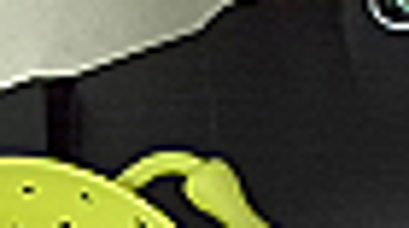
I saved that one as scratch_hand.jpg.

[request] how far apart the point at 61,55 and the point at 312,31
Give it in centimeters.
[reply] Approx. 57.0 cm.
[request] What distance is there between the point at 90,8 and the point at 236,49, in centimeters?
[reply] Approx. 50.5 cm.
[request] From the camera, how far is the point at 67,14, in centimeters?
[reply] Approx. 92.8 cm.
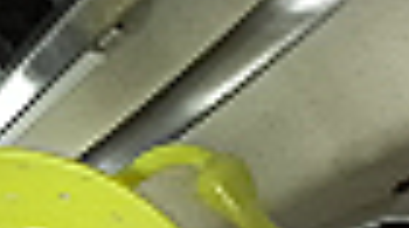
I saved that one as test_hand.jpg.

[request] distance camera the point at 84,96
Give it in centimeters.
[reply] Approx. 114.1 cm.
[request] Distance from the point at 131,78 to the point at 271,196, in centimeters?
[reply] Approx. 37.4 cm.
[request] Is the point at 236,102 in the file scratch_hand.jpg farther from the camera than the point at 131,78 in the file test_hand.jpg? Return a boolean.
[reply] False
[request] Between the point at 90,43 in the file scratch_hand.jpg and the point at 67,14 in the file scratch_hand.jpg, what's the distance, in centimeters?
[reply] Approx. 7.6 cm.
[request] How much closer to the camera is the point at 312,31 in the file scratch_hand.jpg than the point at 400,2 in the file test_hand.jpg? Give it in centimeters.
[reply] 36.5 cm.
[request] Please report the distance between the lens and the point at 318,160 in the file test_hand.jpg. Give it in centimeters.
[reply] Approx. 86.8 cm.
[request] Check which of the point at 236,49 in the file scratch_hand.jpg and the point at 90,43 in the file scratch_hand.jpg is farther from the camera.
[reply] The point at 90,43 in the file scratch_hand.jpg.
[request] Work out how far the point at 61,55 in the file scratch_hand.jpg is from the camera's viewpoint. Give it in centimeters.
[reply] Approx. 91.5 cm.
